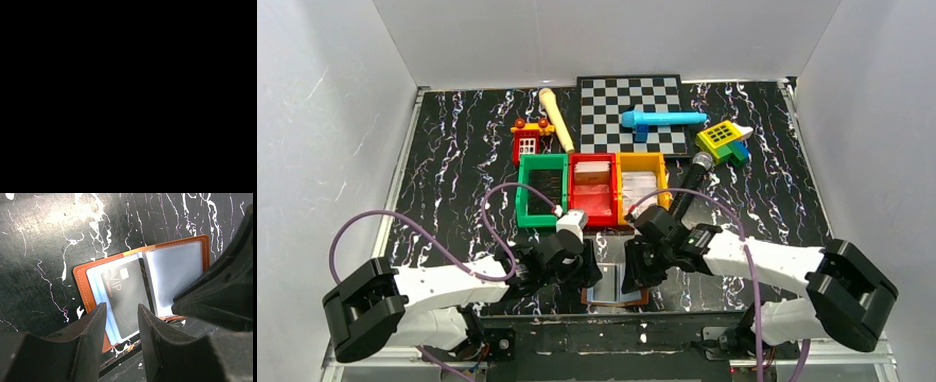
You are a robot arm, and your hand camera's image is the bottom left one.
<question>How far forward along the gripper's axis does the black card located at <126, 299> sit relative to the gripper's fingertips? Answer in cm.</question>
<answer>2.1 centimeters ahead.</answer>
